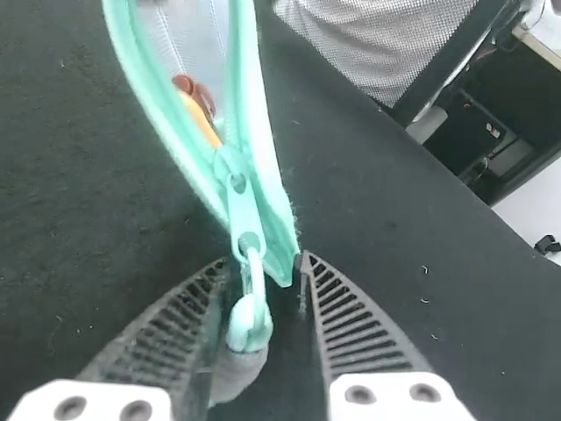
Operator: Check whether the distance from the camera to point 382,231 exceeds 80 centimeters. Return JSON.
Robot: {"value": false}
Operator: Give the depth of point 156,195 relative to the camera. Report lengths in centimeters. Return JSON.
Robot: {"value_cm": 29}
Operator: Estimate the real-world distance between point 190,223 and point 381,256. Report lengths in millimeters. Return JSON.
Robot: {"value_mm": 166}
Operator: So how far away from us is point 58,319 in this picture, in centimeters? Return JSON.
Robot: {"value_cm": 22}
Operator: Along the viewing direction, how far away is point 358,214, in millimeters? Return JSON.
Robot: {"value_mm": 364}
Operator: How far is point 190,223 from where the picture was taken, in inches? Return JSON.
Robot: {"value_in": 11}
